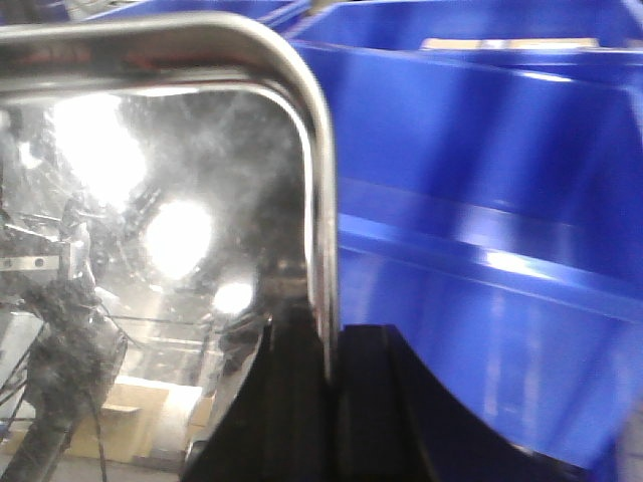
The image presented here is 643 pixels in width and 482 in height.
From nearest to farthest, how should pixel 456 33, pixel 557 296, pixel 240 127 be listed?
pixel 240 127
pixel 557 296
pixel 456 33

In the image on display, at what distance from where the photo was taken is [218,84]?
0.454 feet

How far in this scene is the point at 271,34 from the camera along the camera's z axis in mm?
131

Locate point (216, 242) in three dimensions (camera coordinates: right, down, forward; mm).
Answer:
(-30, 5, 145)

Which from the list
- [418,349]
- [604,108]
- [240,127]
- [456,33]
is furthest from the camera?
[456,33]

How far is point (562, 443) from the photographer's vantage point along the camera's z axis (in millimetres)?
356

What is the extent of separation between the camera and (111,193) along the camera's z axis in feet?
0.48

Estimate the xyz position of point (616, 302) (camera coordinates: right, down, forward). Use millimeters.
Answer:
(159, 41, 269)

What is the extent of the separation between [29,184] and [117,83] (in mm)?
43

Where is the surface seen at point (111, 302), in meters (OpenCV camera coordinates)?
(-0.064, 0.024, 0.154)

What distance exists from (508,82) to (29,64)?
502 mm

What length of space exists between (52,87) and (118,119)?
0.02m

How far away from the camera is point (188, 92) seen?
140 mm

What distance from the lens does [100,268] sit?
0.496ft

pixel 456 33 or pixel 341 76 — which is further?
pixel 456 33

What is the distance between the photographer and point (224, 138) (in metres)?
0.14

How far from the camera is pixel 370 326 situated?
0.12m

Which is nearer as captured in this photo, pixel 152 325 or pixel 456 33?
pixel 152 325

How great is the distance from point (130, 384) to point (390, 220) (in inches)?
18.80

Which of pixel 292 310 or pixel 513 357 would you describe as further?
pixel 513 357

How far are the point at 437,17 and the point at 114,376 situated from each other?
80.1 centimetres

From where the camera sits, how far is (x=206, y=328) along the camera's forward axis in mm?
155

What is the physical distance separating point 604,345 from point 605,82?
35.7 centimetres
